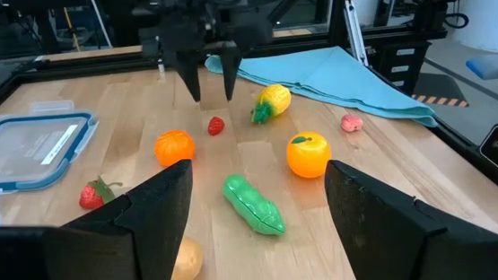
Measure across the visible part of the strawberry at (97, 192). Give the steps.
Actual size ≈ 5.0 cm
Edge pixels: (79, 203), (116, 182)
Apparent size = √((116 - 79)² + (203 - 182)²) = 43 px
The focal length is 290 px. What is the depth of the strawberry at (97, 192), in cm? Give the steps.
Depth = focal length × actual size / apparent size = 290 × 5.0 / 43 = 33.7 cm
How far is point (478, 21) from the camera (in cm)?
276.8
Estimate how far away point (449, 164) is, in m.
0.359
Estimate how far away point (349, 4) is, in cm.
62.6
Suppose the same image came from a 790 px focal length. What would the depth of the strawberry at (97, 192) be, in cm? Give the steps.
Depth = focal length × actual size / apparent size = 790 × 5.0 / 43 = 91.9 cm
